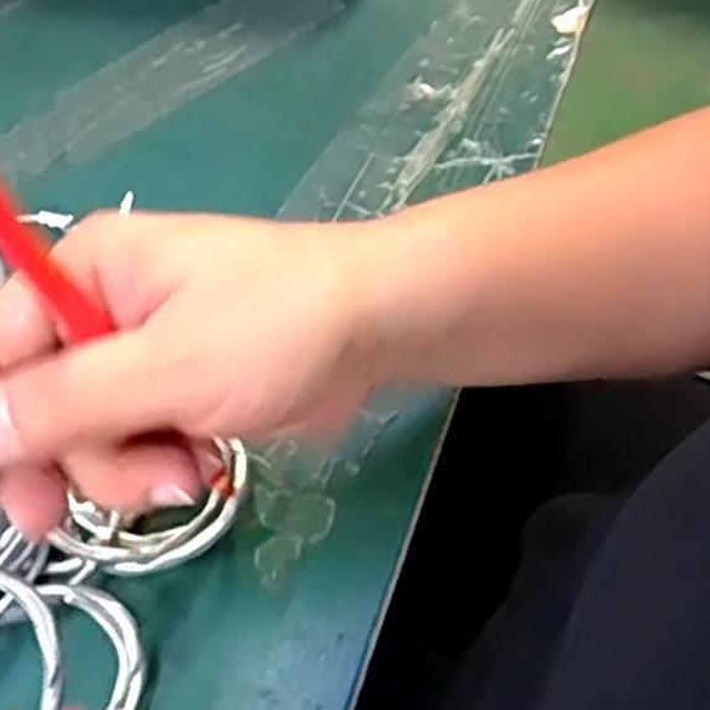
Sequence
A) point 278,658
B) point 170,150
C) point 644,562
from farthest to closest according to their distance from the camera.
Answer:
1. point 170,150
2. point 278,658
3. point 644,562

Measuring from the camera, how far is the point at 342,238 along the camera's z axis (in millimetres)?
243

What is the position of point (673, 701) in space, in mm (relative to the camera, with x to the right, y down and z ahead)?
(65, 69, 205)

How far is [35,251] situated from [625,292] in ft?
0.557

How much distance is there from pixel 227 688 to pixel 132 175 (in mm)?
205

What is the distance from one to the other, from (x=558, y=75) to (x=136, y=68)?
7.65 inches

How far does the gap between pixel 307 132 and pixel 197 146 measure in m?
0.049

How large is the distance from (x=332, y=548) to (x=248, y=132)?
18.0 centimetres

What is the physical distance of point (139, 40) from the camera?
429 mm

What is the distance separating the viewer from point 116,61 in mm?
423

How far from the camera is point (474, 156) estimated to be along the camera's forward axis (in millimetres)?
397

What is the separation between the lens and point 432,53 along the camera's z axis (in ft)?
1.392

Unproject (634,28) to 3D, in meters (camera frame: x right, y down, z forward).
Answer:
(0.379, -0.442, 1.212)

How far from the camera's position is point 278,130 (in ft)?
1.342

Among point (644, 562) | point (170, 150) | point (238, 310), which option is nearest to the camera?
point (238, 310)

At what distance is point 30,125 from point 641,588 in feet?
1.027

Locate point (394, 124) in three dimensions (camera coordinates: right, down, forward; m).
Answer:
(0.018, -0.103, 0.407)

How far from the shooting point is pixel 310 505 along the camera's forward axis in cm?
35.0

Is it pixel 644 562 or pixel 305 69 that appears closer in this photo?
pixel 644 562

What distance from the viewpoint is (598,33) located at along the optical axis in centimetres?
120.5

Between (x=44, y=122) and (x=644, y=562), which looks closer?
(x=644, y=562)

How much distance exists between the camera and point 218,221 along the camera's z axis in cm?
23.9

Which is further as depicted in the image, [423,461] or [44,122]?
[44,122]
